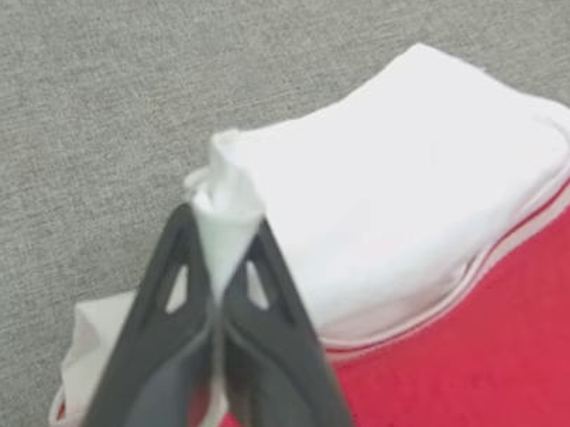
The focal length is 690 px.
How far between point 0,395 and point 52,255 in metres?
0.039

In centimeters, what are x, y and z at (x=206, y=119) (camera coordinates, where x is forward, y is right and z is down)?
(21.2, -2.4, -3.0)

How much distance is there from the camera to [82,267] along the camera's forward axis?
18.6 centimetres

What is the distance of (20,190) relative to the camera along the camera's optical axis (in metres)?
0.190

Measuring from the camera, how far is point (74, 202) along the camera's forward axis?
192 mm

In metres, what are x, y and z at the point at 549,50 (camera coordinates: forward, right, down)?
(0.256, 0.093, -0.059)

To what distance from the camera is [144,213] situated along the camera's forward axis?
196 mm

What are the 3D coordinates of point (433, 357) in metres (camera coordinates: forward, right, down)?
(0.199, 0.040, 0.039)

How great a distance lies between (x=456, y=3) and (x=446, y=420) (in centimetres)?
14.7

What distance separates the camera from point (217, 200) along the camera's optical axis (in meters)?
0.097

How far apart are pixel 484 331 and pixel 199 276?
134 millimetres

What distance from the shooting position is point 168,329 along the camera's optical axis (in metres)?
0.084

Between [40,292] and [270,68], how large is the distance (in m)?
0.103

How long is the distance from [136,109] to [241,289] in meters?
0.131

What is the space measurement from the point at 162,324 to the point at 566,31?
22.7 centimetres

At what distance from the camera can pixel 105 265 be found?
0.187 m

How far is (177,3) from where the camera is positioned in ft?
0.751

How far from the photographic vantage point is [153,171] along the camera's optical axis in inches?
7.94
